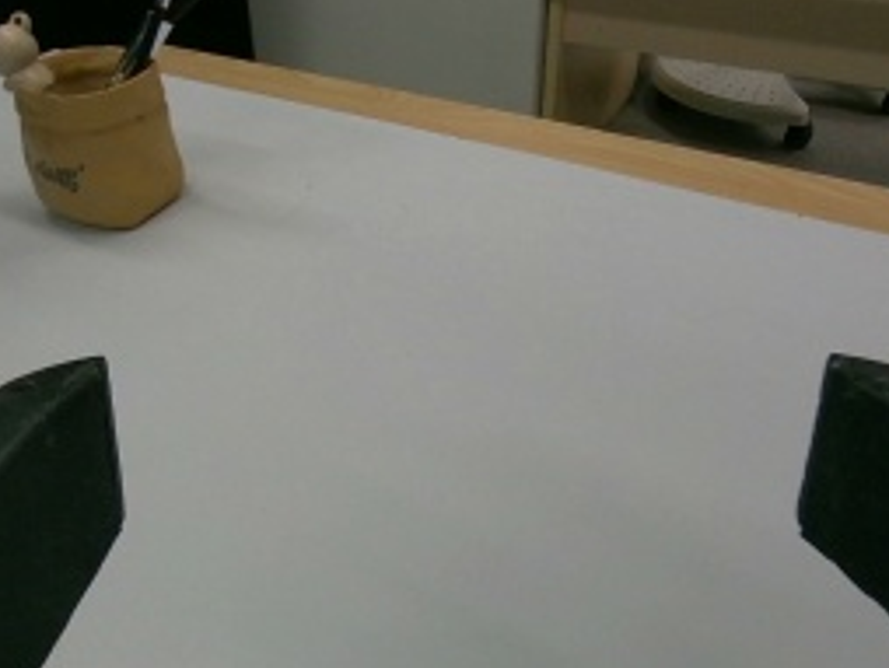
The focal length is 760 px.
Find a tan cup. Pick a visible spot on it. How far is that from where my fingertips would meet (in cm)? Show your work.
Where the fingertips would meet: pixel (450, 382), depth ≈ 11.2 cm
Tan cup: pixel (99, 152), depth ≈ 38.5 cm
Forward = object depth - fingertip depth = 38.5 - 11.2 = 27.3 cm
Right of the fingertips ≈ -15.6 cm
Down from the fingertips ≈ -10.1 cm
Total distance = √(forward² + right² + down²) = √(27.3² + (-15.6)² + (-10.1)²) = 33.0 cm
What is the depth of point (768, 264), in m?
0.362
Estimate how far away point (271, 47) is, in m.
1.738
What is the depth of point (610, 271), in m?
0.364
